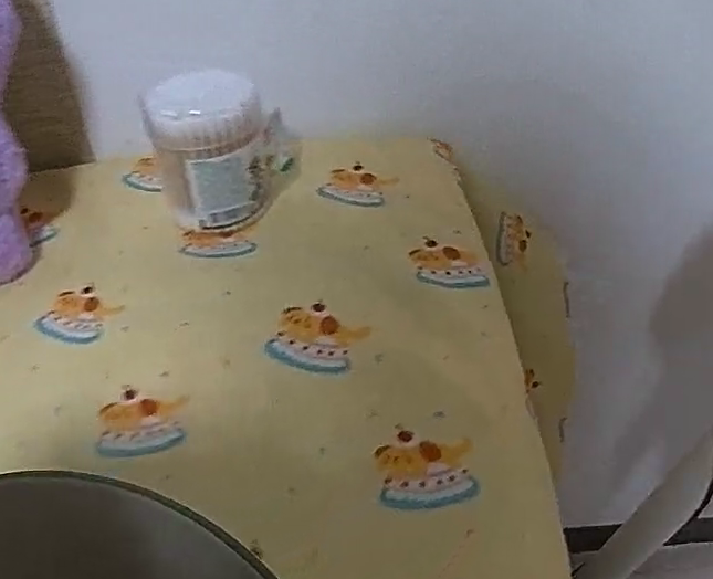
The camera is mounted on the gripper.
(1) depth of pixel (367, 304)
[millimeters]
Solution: 305 mm
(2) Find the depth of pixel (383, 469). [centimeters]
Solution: 24.7 cm
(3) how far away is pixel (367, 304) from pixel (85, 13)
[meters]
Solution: 0.227 m
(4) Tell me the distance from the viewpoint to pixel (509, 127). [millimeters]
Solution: 420 mm
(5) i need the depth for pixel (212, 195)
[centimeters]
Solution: 32.5 cm
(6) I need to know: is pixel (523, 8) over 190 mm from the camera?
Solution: yes
